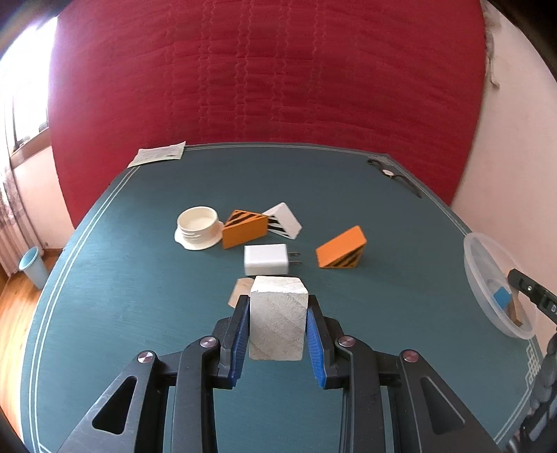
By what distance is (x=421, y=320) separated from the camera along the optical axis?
7.27 inches

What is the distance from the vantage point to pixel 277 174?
1.300 ft

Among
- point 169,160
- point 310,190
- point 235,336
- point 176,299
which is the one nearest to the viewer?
point 235,336

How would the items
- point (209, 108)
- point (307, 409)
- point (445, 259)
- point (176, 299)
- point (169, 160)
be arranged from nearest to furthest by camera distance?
1. point (307, 409)
2. point (176, 299)
3. point (445, 259)
4. point (169, 160)
5. point (209, 108)

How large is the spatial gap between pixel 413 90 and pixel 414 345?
0.731m

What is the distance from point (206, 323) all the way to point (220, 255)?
0.278ft

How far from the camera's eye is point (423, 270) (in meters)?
0.241

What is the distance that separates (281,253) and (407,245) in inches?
7.72

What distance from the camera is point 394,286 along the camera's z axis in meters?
0.218

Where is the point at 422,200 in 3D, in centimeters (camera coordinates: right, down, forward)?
(32.0, -9.8, 39.7)

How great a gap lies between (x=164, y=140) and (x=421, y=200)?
2.231ft

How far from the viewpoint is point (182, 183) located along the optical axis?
352 millimetres

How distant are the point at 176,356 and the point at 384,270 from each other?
0.775 ft

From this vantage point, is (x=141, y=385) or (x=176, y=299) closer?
(x=141, y=385)

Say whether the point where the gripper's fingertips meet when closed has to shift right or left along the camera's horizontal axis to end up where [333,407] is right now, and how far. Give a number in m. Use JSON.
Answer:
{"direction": "right", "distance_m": 0.042}

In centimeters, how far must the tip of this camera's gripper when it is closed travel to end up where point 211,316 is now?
8.3

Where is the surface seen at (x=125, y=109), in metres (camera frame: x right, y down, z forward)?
(-0.444, -0.388, 0.404)

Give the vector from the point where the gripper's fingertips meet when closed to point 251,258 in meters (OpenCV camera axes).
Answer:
(-0.027, -0.021, 0.076)

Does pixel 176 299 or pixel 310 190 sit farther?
pixel 310 190

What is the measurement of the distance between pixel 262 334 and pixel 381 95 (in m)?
0.697

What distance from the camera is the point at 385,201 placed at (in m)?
0.365

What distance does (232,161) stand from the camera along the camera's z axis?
1.413 ft

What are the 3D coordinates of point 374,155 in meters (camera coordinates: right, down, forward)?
(0.290, -0.272, 0.574)

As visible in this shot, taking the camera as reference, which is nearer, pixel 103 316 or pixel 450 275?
pixel 103 316

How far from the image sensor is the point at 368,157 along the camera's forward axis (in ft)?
1.812

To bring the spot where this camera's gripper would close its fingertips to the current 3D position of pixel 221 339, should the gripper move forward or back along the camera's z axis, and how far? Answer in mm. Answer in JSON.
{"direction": "back", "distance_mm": 47}

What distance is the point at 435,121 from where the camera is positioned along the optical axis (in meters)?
0.525
